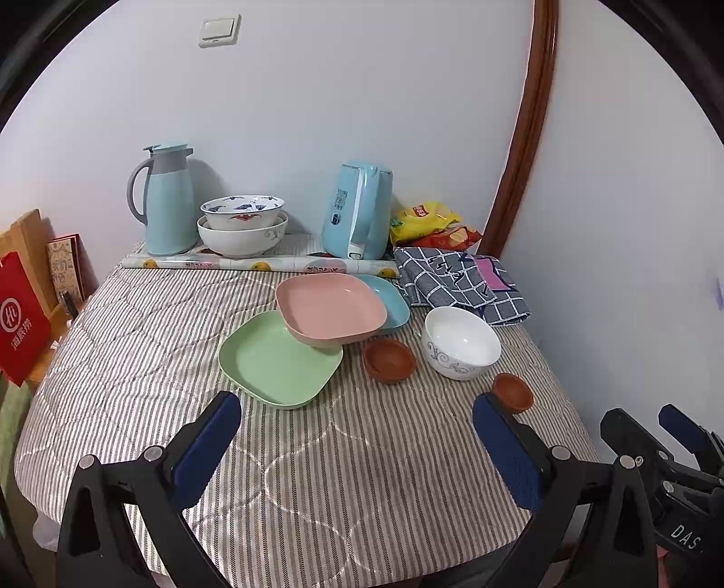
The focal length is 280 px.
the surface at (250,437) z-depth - 265mm.
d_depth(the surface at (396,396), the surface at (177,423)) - 94mm.
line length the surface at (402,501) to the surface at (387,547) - 55mm.
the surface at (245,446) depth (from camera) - 256mm.
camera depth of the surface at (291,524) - 203mm.
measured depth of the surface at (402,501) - 239mm.
